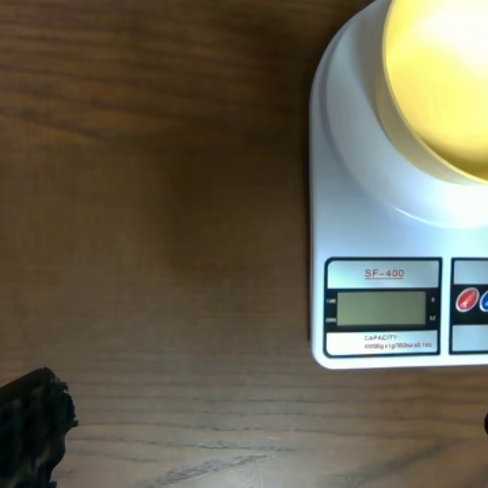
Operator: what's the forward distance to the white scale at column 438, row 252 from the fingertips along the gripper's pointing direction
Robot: 5.9 in
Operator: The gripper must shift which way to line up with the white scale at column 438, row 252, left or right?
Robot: right
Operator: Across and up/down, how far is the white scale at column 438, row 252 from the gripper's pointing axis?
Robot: right by 3.5 in; down by 1.6 in
